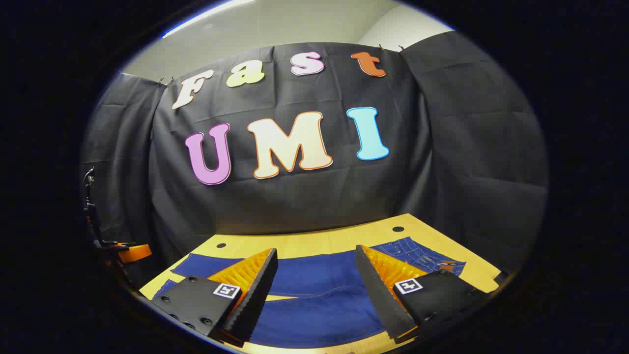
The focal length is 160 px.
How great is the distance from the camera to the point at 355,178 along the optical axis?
645 mm

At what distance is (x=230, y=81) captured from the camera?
58.1 cm

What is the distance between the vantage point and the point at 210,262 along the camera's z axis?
424 mm

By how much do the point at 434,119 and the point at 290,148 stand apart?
77.5 centimetres

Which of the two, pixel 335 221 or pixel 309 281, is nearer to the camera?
pixel 309 281

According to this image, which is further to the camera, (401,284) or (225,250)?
(225,250)

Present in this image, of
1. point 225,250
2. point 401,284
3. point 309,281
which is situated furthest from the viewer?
point 225,250

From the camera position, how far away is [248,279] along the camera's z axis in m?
0.08

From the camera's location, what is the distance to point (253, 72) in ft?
1.93

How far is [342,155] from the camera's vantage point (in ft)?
2.08

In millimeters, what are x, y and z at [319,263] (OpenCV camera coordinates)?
(15, 289, 428)

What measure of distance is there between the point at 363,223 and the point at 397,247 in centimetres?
25.2

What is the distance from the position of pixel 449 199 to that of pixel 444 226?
18.3 centimetres

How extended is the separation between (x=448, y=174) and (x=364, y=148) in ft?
1.63

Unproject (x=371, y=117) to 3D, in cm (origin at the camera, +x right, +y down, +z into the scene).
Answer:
(25.1, -32.2, 62.1)

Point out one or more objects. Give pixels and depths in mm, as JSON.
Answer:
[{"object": "waist", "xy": [417, 258], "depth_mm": 335}]

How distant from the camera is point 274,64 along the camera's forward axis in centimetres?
58.4

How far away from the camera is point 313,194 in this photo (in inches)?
25.54
